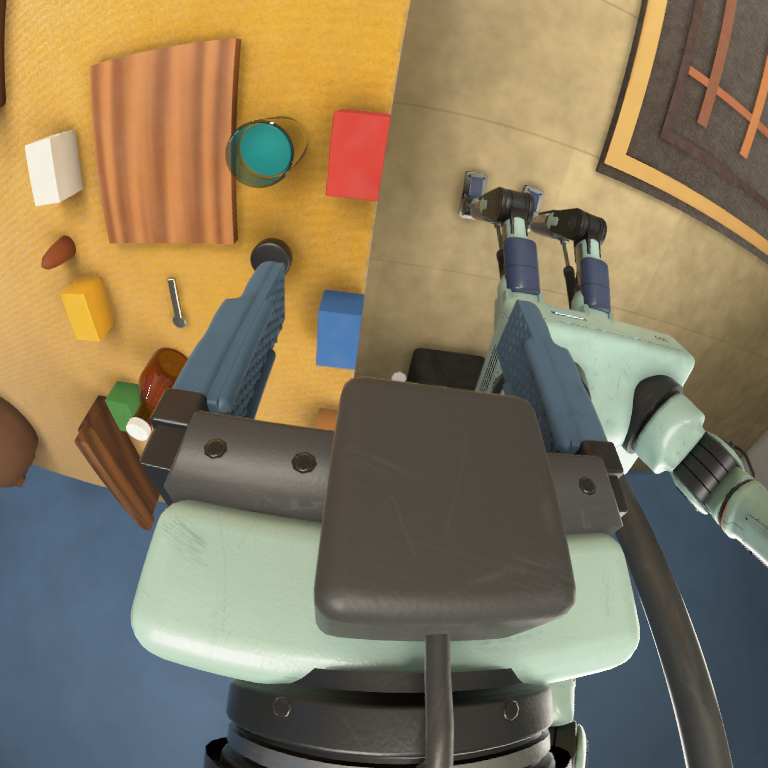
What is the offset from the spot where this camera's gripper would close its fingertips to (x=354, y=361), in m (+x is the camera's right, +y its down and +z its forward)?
(-0.050, -0.001, 0.407)

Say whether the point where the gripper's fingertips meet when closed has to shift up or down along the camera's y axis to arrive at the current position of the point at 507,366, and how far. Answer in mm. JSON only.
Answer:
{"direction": "down", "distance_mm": 25}

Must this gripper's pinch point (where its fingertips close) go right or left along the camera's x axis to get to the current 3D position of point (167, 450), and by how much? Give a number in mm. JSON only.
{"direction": "left", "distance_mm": 55}

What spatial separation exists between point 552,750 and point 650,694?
231.7cm

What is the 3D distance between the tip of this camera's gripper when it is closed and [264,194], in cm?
39.4

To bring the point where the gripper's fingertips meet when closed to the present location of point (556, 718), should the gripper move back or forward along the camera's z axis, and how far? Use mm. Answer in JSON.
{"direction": "forward", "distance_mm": 42}

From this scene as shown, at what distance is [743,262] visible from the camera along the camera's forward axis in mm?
1124

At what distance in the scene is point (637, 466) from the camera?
7.275 feet

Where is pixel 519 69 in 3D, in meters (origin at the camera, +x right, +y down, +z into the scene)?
(0.400, -0.929, 0.799)

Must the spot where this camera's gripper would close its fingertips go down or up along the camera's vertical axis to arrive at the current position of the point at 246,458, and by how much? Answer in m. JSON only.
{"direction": "down", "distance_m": 0.046}

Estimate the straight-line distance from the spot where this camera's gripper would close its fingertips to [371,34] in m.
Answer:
0.389

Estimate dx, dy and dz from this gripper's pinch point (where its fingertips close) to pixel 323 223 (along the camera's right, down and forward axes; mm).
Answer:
(-87, -182, 317)

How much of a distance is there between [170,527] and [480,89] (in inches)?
49.03

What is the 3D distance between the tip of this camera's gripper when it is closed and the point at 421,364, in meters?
1.309

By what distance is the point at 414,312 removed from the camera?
1436 millimetres

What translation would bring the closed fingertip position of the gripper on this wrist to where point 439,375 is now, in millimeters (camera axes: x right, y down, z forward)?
(204, 0, 1269)

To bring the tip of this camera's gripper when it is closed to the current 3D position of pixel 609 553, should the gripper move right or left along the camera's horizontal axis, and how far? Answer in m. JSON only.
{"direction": "right", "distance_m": 0.039}

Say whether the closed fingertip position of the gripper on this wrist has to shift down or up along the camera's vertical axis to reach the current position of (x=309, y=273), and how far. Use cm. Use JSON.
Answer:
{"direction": "up", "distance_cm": 12.7}

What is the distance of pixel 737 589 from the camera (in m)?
1.543

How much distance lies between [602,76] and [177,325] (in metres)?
1.356
